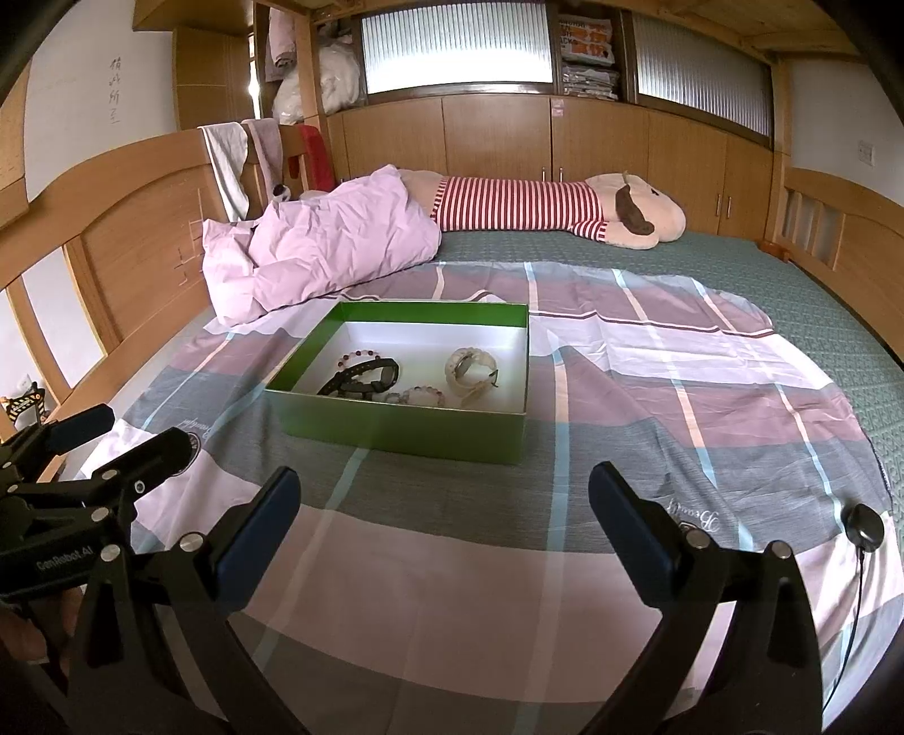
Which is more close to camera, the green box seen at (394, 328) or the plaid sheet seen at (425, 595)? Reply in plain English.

Looking at the green box seen at (394, 328) and the plaid sheet seen at (425, 595), what sits nearer the lens is the plaid sheet.

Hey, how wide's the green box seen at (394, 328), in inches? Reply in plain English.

The estimated width of the green box seen at (394, 328) is 11.3 in.

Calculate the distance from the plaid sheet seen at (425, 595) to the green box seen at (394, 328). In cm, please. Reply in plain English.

Going straight from the plaid sheet seen at (425, 595) to the green box seen at (394, 328) covers 36.1 cm.

